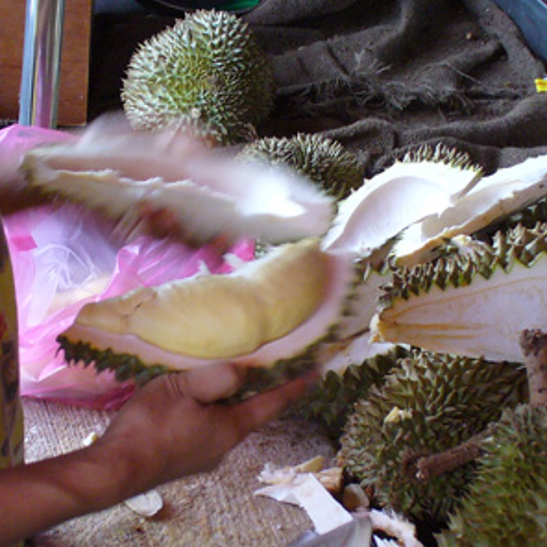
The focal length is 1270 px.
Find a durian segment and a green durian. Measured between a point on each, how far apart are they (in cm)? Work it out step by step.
Durian segment: at (178, 183), depth ~ 95.6 cm
Green durian: at (220, 316), depth ~ 89.7 cm
Offset in the image plane ~ 10.6 cm
Depth offset = 95.6 - 89.7 = 5.9 cm
Distance = sqrt(offset in the image plane**2 + depth offset**2) = sqrt(10.6**2 + 5.9**2) = 12.1 cm
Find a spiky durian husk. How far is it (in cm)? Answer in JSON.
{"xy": [503, 272], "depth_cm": 111.8}
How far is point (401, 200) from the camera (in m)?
1.298
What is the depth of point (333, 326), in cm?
90.6
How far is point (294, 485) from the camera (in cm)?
117.8
